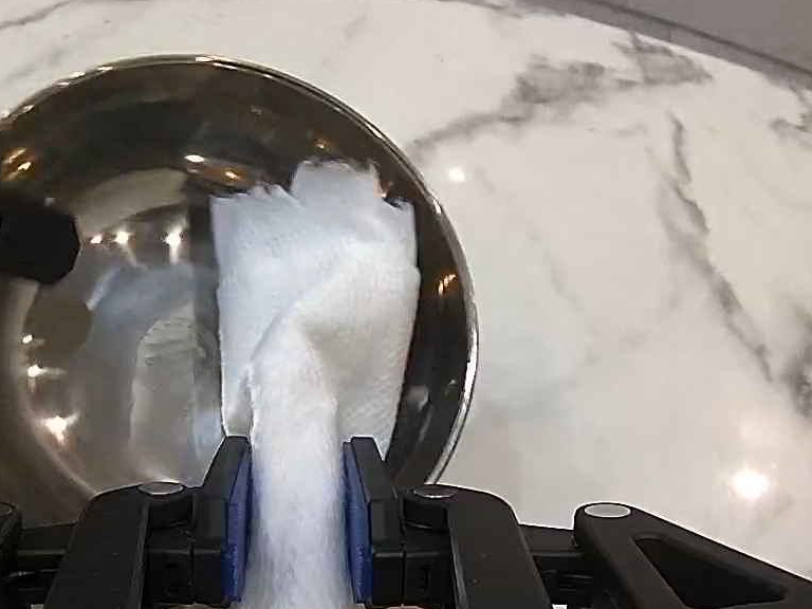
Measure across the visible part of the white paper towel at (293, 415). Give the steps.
Physical span: about 3.3 cm
Edges: (222, 413), (393, 419)
Span in the image = sqrt((393 - 222)^2 + (419 - 413)^2) = 171 px
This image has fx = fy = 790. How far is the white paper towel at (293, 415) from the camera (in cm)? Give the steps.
Distance = focal length * physical span / span in the image = 790 * 3.3 / 171 = 15.2 cm
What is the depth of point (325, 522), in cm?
12.1
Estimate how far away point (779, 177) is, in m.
0.341
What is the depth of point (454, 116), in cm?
34.8
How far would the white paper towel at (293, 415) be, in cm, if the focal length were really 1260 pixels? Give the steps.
Distance = focal length * physical span / span in the image = 1260 * 3.3 / 171 = 24.3 cm
